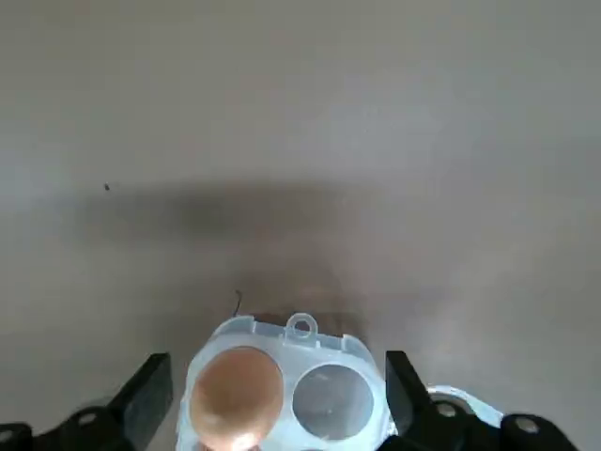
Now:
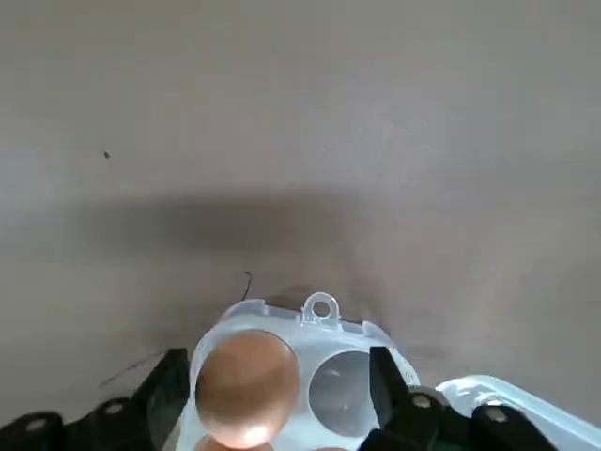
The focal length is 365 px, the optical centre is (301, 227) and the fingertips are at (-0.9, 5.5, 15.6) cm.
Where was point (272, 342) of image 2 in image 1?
[259, 357]
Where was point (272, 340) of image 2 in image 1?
[259, 355]
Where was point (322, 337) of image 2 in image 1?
[303, 353]
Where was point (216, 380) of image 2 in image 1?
[207, 393]
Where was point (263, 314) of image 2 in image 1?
[251, 332]
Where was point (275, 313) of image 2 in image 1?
[261, 331]
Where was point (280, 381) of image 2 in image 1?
[265, 393]
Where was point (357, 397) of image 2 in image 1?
[339, 403]
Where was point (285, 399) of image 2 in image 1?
[269, 409]
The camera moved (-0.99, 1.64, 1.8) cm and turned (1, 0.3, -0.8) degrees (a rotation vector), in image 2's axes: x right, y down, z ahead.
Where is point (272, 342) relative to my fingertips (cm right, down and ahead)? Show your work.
Match in image 1: (259, 357)
Lens distortion: small
Corrected for the turn = (259, 357) rotated by (-1, -0.3, 0.8) degrees = (255, 364)
Disparity in y = 364 - 342 = 22 px
Pixels from centre = 364 - 227 = 137 px
Depth = (focal length * move down - pixels from centre * move ahead) / disparity = (365 * 1.64 - 137 * 1.8) / 22 = (598.6 - 246.6) / 22 = 352 / 22 = 16.0 cm
Right of the camera = (x - centre x) * depth / focal length = (272 - 301) * 16.0 / 365 = -1.3 cm
Down from the camera = (y - centre y) * depth / focal length = (342 - 227) * 16.0 / 365 = 5.0 cm
Offset = (right, down, depth) - fingertips = (-1.3, 5.0, 16.0) - (-0.9, 5.5, 15.6) = (-0.4, -0.5, 0.4) cm
If I closed now, would that point be between the fingertips? yes
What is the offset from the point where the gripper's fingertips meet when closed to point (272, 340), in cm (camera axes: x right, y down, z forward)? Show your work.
Match in image 1: (259, 355)
Lens distortion: small
Corrected for the turn = (259, 355) rotated by (-1, -0.3, 0.8) degrees = (255, 362)
Disparity in y = 362 - 340 = 22 px
Pixels from centre = 362 - 227 = 135 px
Depth = (focal length * move down - pixels from centre * move ahead) / disparity = (365 * 1.64 - 135 * 1.8) / 22 = (598.6 - 243) / 22 = 355.6 / 22 = 16.2 cm
Right of the camera = (x - centre x) * depth / focal length = (272 - 301) * 16.2 / 365 = -1.3 cm
Down from the camera = (y - centre y) * depth / focal length = (340 - 227) * 16.2 / 365 = 5.0 cm
Offset = (right, down, depth) - fingertips = (-1.3, 5.0, 16.2) - (-0.9, 5.5, 15.6) = (-0.4, -0.5, 0.6) cm
If I closed now, would that point be between the fingertips? maybe
